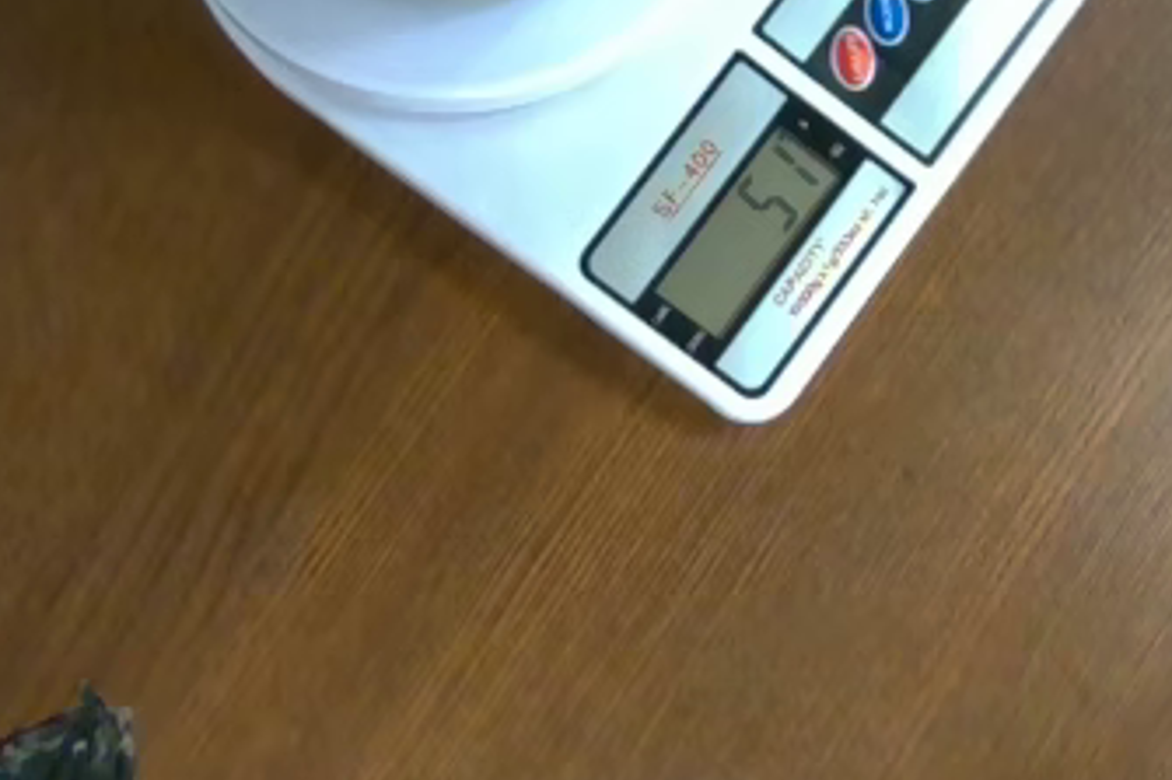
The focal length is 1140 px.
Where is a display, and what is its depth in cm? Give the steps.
Pixel: (774, 197)
Edges: (687, 314), (809, 153)
Span in the image = √((809 − 687)² + (314 − 153)²) = 202 px
Real span ≈ 5.1 cm
Distance from the camera = focal length × real span ÷ span in the image = 1140 × 5.1 ÷ 202 = 28.8 cm
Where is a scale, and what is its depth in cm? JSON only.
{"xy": [697, 120], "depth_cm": 28.0}
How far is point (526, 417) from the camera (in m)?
0.295
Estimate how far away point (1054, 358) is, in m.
0.296
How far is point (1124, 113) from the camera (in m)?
0.302
